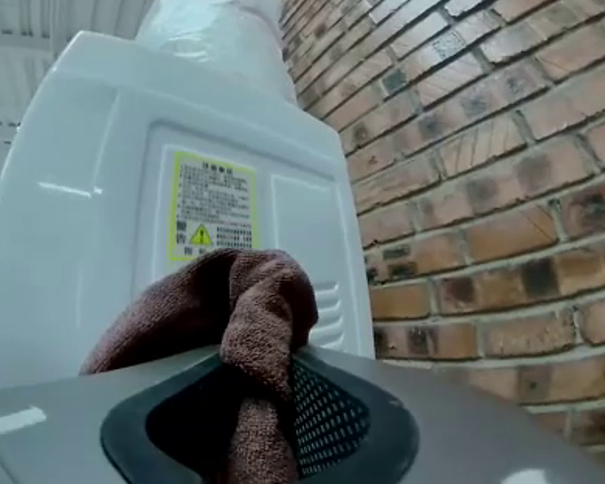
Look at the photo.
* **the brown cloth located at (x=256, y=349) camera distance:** 8.3 centimetres
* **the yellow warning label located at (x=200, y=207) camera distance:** 12.9 centimetres
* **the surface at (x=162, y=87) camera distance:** 12.2 centimetres
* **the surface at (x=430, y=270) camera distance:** 32.2 centimetres
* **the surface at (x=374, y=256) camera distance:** 38.9 centimetres
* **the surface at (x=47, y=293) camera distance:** 6.6 centimetres
